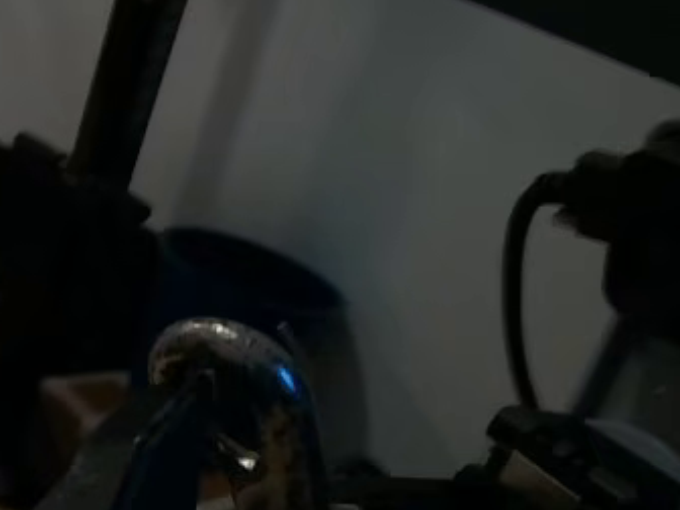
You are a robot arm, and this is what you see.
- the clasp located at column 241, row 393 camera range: 102 millimeters
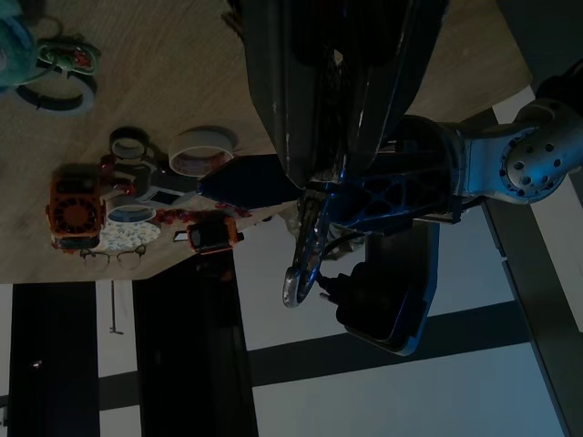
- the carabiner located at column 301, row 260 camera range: 100 millimeters
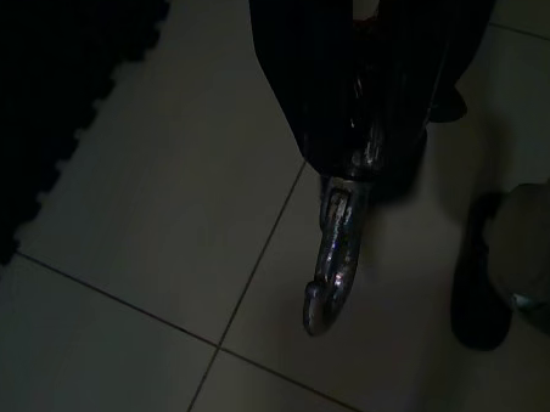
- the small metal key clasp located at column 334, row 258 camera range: 87 millimeters
